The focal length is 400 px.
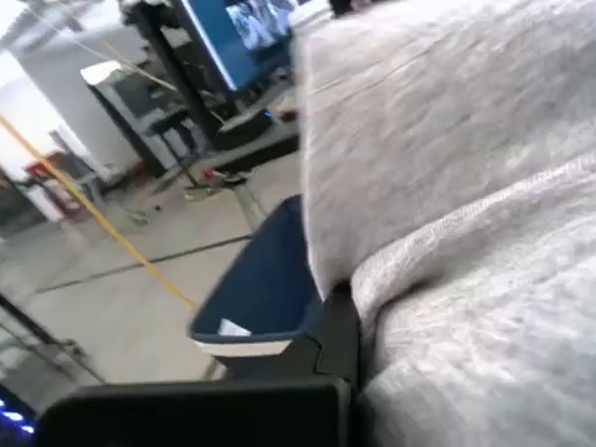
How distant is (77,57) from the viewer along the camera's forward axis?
4764 millimetres

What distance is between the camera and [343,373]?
0.061 meters

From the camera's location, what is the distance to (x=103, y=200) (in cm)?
521.6

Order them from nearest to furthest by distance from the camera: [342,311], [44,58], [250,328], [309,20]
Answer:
[342,311] < [250,328] < [309,20] < [44,58]

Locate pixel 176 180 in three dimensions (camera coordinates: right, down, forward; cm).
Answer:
(-153.2, -54.3, 525.0)

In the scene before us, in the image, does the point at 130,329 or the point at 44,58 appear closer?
the point at 130,329

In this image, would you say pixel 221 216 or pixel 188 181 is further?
pixel 188 181

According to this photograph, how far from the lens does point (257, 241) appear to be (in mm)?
541

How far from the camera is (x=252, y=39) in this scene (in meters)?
0.945

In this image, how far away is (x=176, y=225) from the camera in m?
4.308

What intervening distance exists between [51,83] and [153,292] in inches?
122.74

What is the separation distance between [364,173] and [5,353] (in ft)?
12.886

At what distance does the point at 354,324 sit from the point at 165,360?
250.9cm

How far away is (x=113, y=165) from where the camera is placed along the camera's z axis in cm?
516.1

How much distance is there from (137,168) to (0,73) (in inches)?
65.52

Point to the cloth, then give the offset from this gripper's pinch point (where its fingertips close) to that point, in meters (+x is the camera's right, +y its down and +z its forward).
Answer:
[523,212], offset (0.024, -0.022, -0.036)

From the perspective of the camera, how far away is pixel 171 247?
12.534 feet

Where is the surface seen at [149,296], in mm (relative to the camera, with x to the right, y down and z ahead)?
(-1141, 564, 3188)
